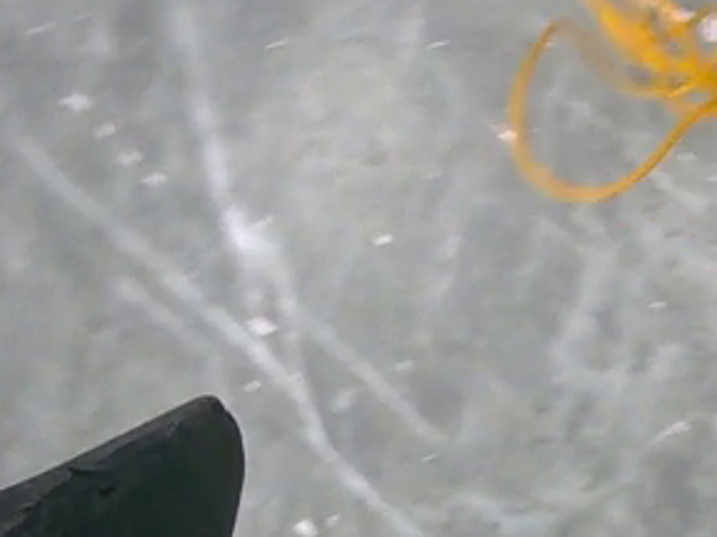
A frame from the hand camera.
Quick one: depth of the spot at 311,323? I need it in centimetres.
about 32.7cm
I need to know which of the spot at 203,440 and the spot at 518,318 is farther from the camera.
the spot at 518,318
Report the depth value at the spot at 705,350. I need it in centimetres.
about 28.5cm
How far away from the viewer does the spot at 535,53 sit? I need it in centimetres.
about 28.0cm
